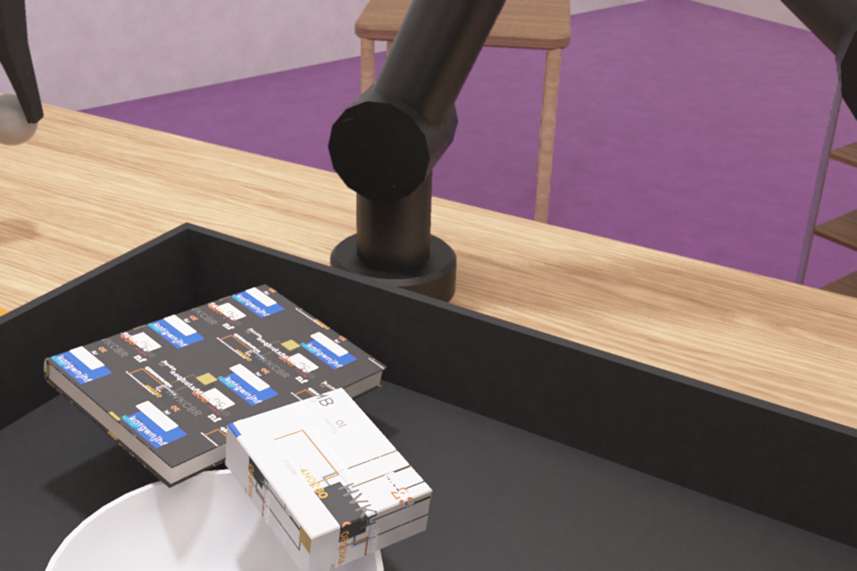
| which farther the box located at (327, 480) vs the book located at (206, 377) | The book |
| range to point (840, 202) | 265.1 cm |
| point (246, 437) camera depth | 56.5 cm |
